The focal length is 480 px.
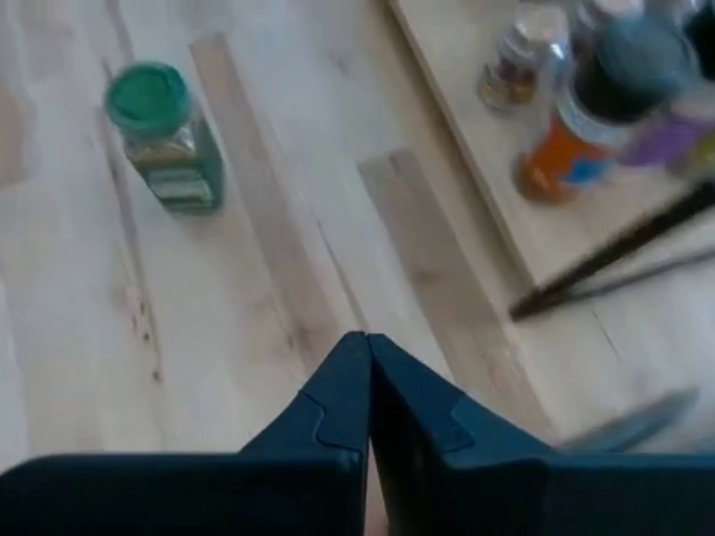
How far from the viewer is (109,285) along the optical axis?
1.053 feet

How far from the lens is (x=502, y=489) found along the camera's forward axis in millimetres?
43

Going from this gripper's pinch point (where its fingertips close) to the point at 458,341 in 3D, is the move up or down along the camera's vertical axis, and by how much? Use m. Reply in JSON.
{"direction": "down", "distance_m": 0.029}

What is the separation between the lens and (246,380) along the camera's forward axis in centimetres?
30.5

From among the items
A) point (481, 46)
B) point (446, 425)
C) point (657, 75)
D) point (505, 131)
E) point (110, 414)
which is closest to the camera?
point (446, 425)

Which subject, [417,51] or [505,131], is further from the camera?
[417,51]

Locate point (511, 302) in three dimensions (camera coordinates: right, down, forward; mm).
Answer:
(102, 23, 329)

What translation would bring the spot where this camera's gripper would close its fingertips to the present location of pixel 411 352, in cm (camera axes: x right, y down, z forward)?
(3.2, 3.6, 20.7)

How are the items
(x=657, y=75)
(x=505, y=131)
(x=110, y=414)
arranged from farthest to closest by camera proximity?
1. (x=505, y=131)
2. (x=110, y=414)
3. (x=657, y=75)

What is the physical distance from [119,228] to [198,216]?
58mm

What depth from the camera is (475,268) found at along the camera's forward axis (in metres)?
0.34

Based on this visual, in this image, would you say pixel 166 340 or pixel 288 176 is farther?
pixel 288 176

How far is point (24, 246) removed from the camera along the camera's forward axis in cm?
32.7

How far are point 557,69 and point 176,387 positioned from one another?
0.31m

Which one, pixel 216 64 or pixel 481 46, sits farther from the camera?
pixel 216 64

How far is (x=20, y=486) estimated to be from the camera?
0.108 ft

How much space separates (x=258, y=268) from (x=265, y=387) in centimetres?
8.1

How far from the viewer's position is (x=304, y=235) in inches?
13.36

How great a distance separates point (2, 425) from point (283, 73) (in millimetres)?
320

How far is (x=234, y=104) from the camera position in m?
0.37

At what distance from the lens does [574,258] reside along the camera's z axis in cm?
29.2

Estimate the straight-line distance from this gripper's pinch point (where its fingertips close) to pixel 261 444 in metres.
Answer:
0.05

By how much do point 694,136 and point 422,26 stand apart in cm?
18.8

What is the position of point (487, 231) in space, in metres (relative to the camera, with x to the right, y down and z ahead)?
(0.091, -0.026, 0.346)

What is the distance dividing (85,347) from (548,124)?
1.022 feet

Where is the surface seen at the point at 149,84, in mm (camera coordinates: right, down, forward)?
(-110, -97, 245)

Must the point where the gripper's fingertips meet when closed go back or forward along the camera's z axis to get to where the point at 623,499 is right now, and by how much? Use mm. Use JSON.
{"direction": "back", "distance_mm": 73}
